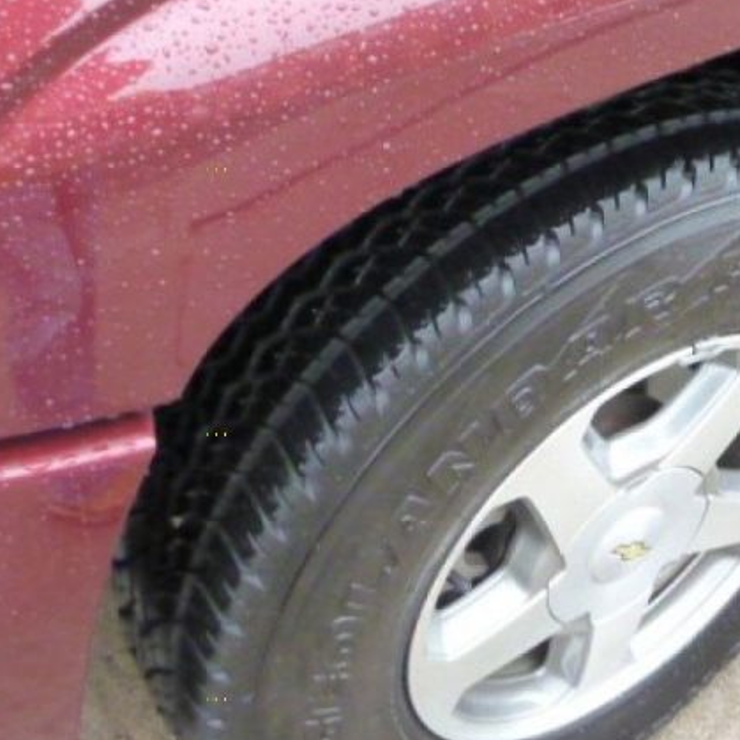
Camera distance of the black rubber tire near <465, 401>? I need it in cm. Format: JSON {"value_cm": 161}
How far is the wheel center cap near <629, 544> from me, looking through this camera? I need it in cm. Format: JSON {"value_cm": 186}
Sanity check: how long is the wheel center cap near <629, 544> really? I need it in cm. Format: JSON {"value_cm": 17}
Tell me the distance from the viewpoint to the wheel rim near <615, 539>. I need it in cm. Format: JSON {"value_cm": 184}
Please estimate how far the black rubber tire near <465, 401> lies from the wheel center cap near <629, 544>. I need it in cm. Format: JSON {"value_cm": 30}
